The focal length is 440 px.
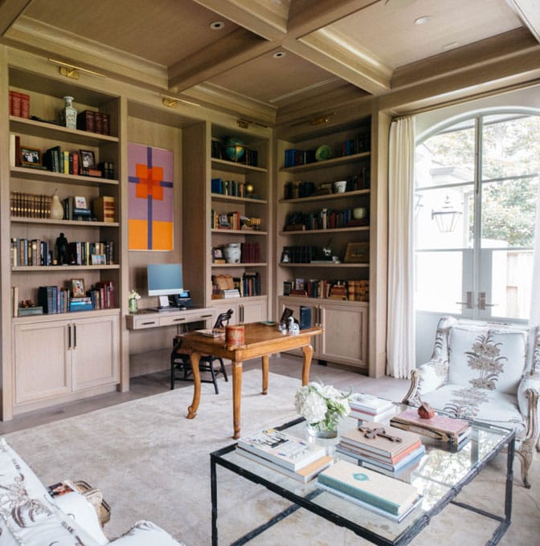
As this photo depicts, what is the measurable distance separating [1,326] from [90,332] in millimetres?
761

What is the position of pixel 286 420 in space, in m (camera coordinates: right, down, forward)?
(0.13, 1.18, 3.53)

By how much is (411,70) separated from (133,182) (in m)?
3.16

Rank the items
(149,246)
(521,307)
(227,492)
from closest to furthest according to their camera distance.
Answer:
(227,492) → (521,307) → (149,246)

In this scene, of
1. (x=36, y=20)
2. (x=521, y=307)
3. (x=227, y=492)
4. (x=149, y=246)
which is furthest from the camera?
(x=149, y=246)

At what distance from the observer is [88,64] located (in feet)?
13.0

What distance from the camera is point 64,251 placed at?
164 inches

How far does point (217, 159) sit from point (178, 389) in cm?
273

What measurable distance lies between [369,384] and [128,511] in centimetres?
299

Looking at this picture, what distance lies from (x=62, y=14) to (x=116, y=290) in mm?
2418

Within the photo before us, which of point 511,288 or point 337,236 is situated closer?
point 511,288

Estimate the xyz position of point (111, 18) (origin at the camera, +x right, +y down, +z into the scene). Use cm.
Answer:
(-125, -201, 348)

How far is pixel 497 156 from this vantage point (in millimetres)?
4449

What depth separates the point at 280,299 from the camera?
596 centimetres

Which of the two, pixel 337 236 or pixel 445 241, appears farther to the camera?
pixel 337 236

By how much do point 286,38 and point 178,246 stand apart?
2.81 meters

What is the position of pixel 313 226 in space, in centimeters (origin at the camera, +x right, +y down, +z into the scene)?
(56, -61, 568)

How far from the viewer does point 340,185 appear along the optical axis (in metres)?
5.40

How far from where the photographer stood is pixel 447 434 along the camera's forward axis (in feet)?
6.88

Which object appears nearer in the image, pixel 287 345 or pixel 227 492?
pixel 227 492

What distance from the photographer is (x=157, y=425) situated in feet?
11.4

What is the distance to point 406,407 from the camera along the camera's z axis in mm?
2588

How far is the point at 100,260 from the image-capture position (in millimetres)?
4336
